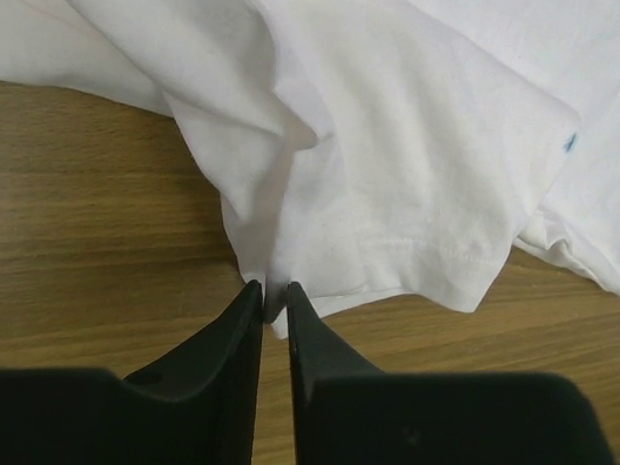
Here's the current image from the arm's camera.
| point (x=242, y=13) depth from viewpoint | 4.8 in |
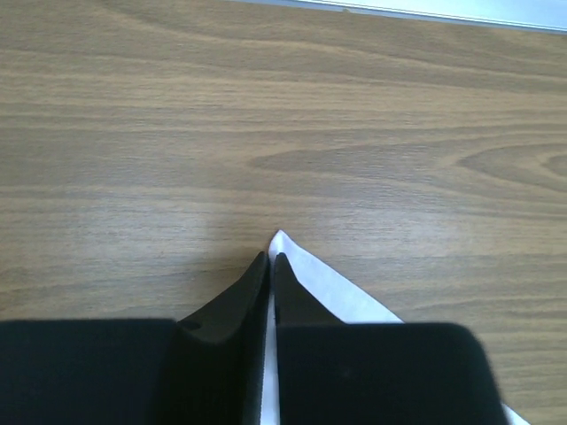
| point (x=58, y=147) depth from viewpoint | 5.6 in |
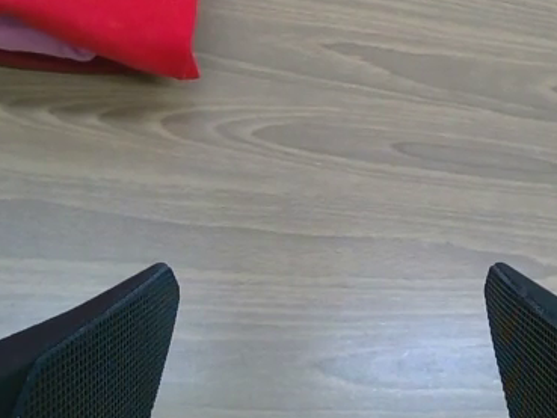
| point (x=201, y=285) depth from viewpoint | 13.6 in |
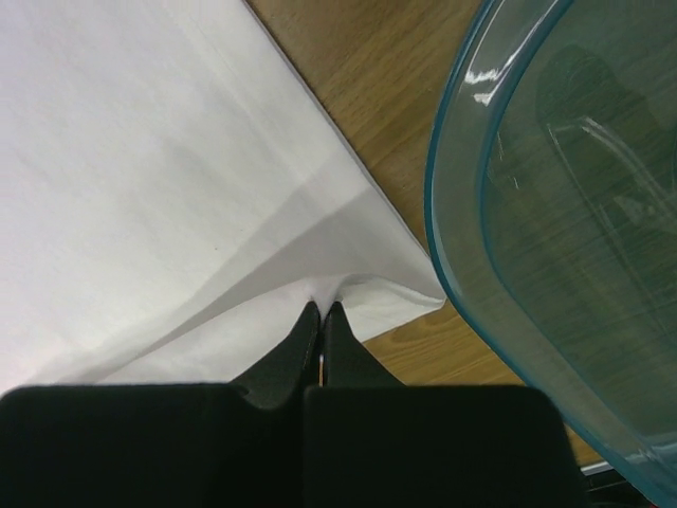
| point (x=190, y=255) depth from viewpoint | 8.3 in |
